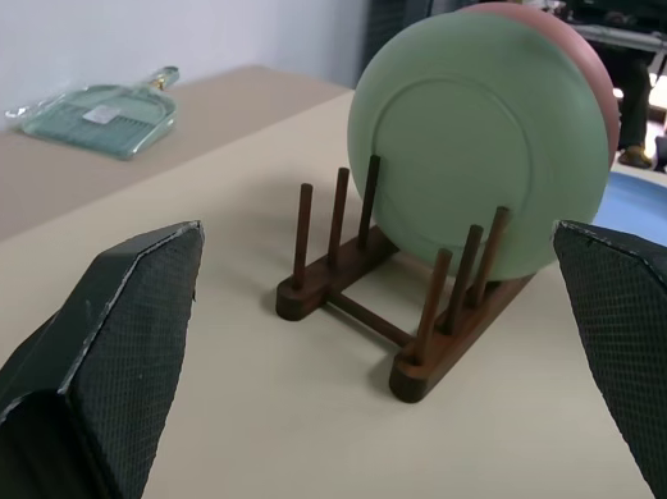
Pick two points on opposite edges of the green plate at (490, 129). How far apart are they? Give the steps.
Real size ≈ 17.6 cm
Endpoints: (386, 234), (566, 55)
Size in pixels = √((566 - 386)² + (234 - 55)²) = 254 px
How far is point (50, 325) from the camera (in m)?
0.06
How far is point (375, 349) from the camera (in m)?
0.33
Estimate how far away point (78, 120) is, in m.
0.57
